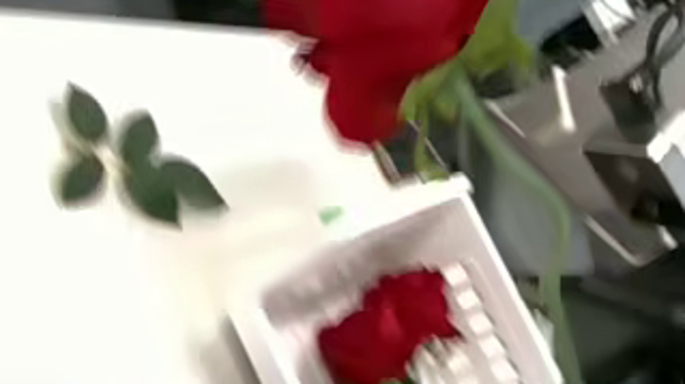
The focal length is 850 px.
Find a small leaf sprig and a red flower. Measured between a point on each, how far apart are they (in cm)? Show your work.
Small leaf sprig: at (134, 153), depth ≈ 62.1 cm
Red flower: at (391, 320), depth ≈ 66.2 cm
Offset in the image plane ≈ 23.1 cm
Depth offset = 66.2 - 62.1 = 4.1 cm
Straight-line distance = √(offset in the image plane² + depth offset²) = √(23.1² + 4.1²) = 23.5 cm
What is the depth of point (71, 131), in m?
0.585
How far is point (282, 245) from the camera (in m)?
0.723
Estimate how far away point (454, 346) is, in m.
0.797
